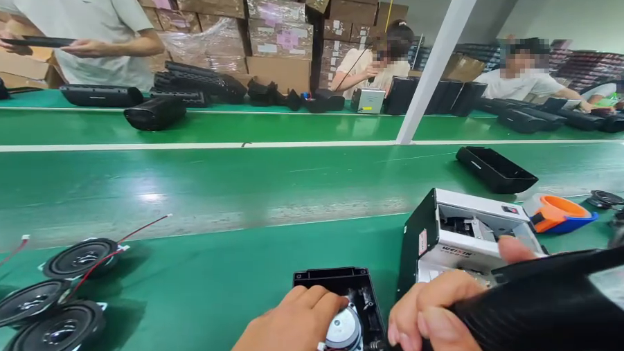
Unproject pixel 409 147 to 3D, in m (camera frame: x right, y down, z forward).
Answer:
(0.360, -0.134, 0.767)

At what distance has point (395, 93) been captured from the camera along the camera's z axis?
105.0cm

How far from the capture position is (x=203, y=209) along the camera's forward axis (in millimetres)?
460

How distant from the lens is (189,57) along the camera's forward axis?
8.883 feet

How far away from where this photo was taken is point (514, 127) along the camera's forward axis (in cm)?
102.5

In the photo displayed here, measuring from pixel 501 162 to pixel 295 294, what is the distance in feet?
2.303

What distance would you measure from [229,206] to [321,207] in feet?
0.622

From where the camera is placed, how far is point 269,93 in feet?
3.640

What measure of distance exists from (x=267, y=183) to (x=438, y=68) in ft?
2.063

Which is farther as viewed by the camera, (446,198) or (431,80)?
(431,80)

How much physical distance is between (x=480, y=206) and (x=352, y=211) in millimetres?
235

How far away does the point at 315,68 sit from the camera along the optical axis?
10.162 ft

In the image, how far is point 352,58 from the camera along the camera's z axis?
1218 mm

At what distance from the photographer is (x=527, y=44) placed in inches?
49.16

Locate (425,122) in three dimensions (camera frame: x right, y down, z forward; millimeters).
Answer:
(673, -416, 1234)

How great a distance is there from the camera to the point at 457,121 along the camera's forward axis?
123.8 centimetres

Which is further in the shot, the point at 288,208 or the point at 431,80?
the point at 431,80

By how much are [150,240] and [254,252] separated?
0.609ft

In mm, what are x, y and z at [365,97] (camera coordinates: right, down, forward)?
(260, -500, 1033)

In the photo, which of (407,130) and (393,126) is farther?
(393,126)

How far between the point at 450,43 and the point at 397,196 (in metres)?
0.556

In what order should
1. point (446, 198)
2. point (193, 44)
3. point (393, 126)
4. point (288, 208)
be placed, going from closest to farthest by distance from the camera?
point (446, 198)
point (288, 208)
point (393, 126)
point (193, 44)

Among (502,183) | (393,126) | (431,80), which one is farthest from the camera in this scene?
(393,126)
